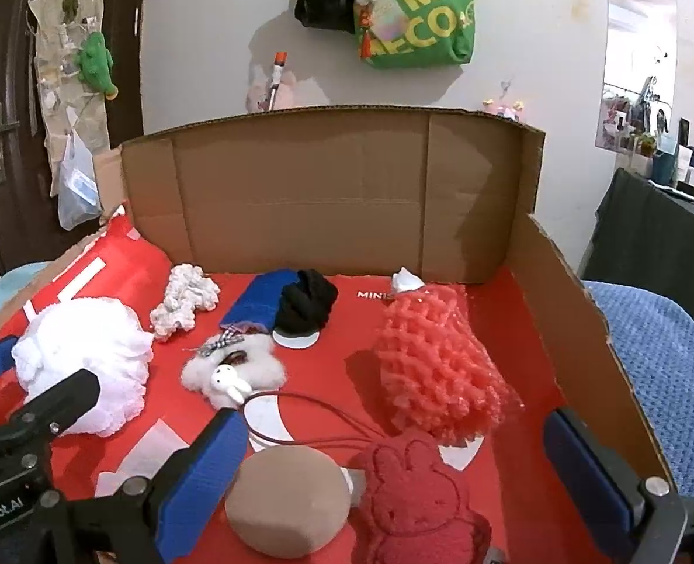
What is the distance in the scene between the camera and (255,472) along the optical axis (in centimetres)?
13.7

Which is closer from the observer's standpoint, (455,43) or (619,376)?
(619,376)

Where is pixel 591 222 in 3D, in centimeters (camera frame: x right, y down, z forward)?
(84.6, -22.8, 103.3)

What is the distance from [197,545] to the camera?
0.362 feet

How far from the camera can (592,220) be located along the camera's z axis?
102.8 cm

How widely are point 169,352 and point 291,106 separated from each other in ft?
3.418

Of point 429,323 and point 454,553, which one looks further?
point 429,323

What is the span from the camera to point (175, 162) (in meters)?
0.275

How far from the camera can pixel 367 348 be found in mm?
226

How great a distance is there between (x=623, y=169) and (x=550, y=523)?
3.976 feet

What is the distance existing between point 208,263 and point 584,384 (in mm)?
309

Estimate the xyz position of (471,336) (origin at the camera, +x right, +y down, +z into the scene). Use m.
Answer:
(0.056, 0.025, 0.155)

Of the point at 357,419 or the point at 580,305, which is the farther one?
the point at 357,419

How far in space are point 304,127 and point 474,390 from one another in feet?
0.693

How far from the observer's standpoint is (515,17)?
2.583 feet

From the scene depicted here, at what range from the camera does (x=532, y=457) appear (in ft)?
0.447

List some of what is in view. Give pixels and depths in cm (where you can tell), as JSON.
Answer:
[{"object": "small white fluffy plush", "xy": [243, 370], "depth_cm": 18.4}, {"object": "coral mesh pouf", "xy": [440, 370]}, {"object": "blue cloth", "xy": [258, 305], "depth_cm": 24.7}, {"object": "red bunny plush", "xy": [423, 515], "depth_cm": 10.0}, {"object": "tan round sponge", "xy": [288, 504], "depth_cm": 12.4}]

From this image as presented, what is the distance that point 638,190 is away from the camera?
765mm
